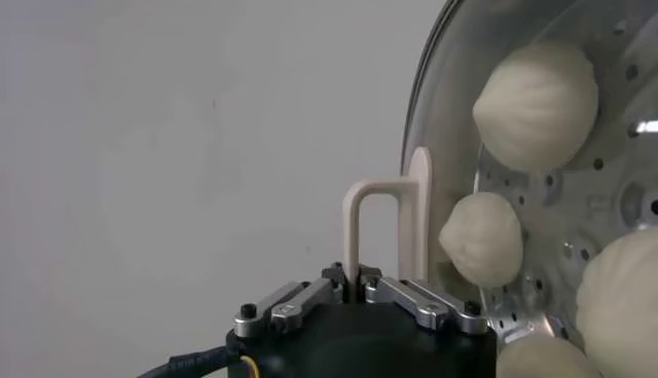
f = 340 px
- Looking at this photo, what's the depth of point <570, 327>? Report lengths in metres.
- Somewhere near 0.21 m.
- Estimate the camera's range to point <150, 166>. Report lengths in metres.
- Estimated at 0.52 m.
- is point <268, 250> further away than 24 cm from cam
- yep
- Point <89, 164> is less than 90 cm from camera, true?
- yep
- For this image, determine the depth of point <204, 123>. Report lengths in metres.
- Maybe 0.51 m.
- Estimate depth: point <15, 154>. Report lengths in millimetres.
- Approximately 509 mm.
